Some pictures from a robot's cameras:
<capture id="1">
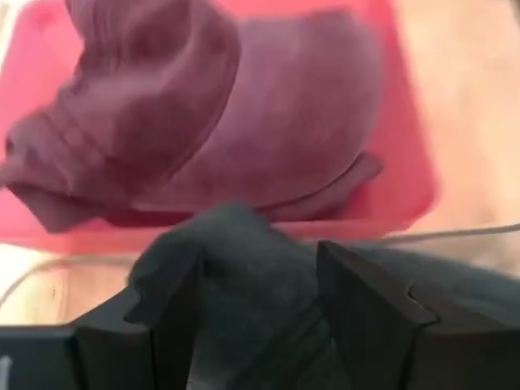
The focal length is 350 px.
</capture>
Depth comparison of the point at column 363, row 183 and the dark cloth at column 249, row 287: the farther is the point at column 363, row 183.
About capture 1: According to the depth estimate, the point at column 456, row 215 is 0.240 m from the camera.
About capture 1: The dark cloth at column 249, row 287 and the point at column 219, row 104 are 0.112 m apart.
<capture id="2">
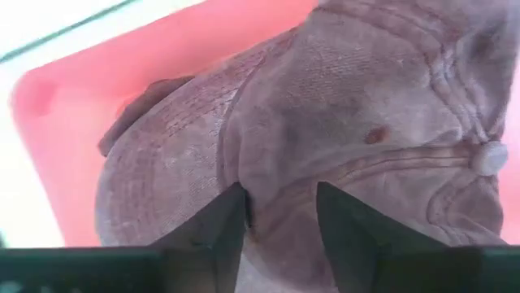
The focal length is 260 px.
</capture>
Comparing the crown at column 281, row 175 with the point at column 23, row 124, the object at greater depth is the point at column 23, row 124.
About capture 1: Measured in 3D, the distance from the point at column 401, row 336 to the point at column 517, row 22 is 0.341 m.
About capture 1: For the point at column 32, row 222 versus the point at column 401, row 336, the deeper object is the point at column 32, row 222.
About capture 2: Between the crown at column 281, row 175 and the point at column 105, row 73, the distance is 0.110 m.
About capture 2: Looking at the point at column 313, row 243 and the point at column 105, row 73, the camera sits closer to the point at column 313, row 243.
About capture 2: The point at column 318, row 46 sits 0.093 m from the camera.
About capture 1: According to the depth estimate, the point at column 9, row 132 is 0.173 m from the camera.
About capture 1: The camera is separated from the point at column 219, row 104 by 0.187 m.
